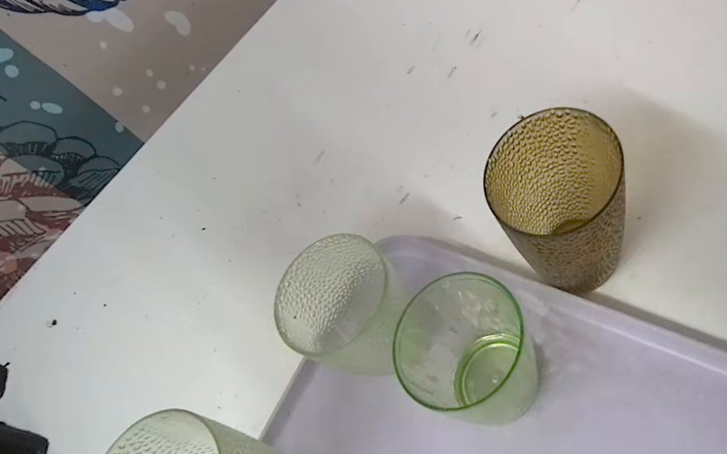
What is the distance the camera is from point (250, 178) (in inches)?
22.13

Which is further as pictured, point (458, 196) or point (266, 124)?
point (266, 124)

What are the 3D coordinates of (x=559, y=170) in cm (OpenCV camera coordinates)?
(12.2, -3.4, 35.6)

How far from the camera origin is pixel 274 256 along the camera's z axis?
50.6 cm

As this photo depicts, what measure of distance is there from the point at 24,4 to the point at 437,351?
0.489m

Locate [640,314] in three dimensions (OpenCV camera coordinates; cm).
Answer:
(17.2, 5.0, 33.7)

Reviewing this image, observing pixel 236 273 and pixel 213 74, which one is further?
pixel 213 74

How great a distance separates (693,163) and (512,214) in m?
0.138

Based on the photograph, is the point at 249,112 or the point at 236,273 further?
the point at 249,112

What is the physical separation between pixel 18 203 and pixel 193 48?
0.224 metres

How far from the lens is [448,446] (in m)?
0.359

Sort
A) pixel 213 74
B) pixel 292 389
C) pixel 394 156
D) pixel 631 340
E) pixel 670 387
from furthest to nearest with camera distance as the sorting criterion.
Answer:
pixel 213 74 > pixel 394 156 > pixel 292 389 > pixel 631 340 > pixel 670 387

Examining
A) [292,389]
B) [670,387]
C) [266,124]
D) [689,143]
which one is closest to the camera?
[670,387]

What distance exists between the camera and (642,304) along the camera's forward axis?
0.340m

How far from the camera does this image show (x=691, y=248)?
0.341 metres

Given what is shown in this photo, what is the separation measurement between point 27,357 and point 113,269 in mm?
98

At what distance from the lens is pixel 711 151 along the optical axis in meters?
0.364

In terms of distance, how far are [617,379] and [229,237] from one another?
1.126 feet

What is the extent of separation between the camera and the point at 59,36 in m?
0.652

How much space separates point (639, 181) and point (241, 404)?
32.4cm

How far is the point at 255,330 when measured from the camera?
48.1 centimetres

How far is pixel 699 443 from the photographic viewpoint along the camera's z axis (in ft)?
0.933

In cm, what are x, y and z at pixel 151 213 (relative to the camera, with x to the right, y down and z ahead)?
(-18.0, -0.7, 60.0)
